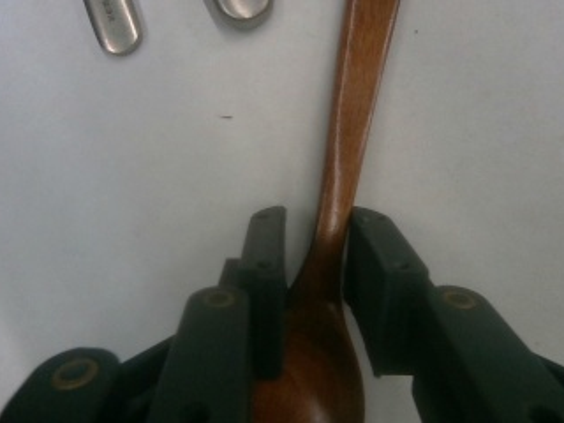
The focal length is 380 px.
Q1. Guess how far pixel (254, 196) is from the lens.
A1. ~11.1 centimetres.

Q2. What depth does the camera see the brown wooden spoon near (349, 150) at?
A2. ~9.5 centimetres.

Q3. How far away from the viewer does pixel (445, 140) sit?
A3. ~11.0 centimetres.

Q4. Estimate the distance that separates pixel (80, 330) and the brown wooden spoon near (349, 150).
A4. ~9.3 centimetres.

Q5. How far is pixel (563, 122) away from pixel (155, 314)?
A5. ~13.0 centimetres.

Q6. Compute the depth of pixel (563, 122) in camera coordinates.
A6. ~10.9 centimetres.

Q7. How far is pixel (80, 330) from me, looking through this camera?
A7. ~11.2 centimetres.

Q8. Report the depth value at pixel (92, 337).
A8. ~11.2 centimetres.

